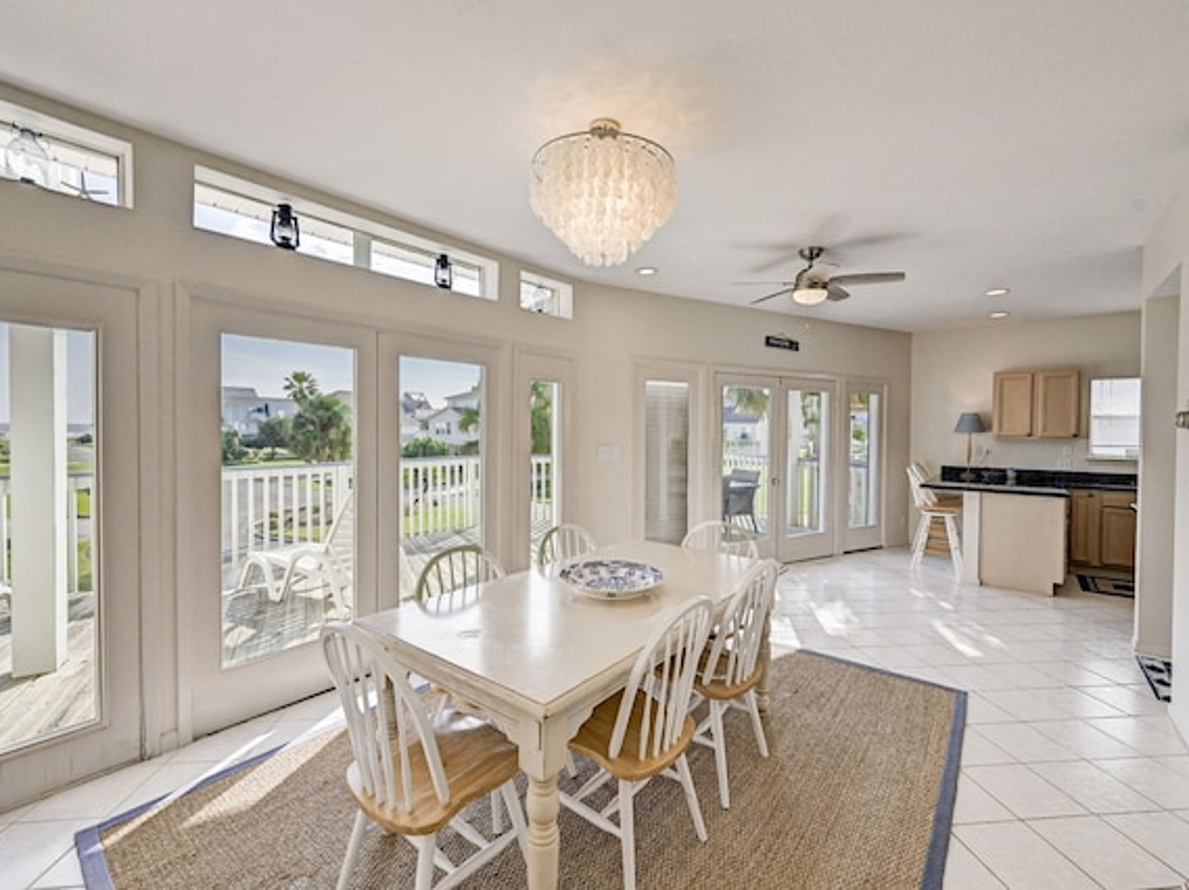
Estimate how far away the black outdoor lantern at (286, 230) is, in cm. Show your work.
Edges: (284, 203), (284, 249)
Real size ≈ 22.7 cm
Apparent size = 249 − 203 = 46 px
Focal length ≈ 550 px
Depth = focal length × real size ÷ apparent size = 550 × 22.7 ÷ 46 = 271.4 cm
